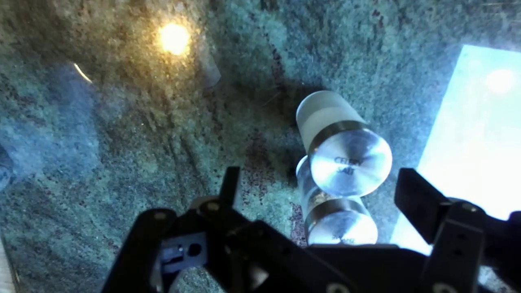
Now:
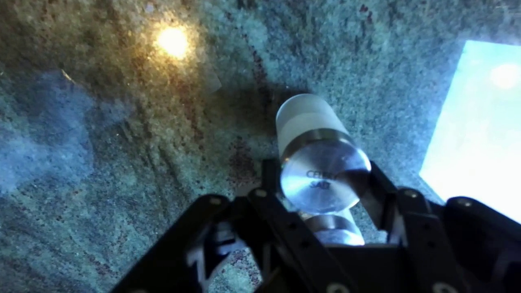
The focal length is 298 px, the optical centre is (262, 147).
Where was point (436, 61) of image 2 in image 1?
[440, 63]
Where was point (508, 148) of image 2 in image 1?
[503, 145]
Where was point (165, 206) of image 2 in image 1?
[183, 193]
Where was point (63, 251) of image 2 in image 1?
[83, 235]
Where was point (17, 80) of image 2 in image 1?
[51, 71]
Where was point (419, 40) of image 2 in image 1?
[425, 44]
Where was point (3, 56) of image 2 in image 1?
[40, 48]
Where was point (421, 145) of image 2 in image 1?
[424, 141]
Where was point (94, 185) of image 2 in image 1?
[117, 171]
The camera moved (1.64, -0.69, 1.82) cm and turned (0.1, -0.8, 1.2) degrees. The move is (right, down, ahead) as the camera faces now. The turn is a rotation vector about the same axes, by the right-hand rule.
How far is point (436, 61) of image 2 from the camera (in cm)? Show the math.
In image 1: (440, 63)
Lens distortion: small
Without the rotation = (440, 63) rotated by (-0.1, 0.8, -1.2) degrees = (444, 59)
Parallax in x = 444 - 436 = 8 px, too small to triangulate
Depth by eye ~ 21.4 cm
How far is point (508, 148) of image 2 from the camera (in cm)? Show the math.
In image 1: (503, 145)
Lens distortion: small
Without the rotation = (503, 145) rotated by (-0.1, 0.8, -1.2) degrees = (510, 140)
Parallax in y = 140 - 148 = -8 px, too small to triangulate
Depth by eye ~ 24.2 cm
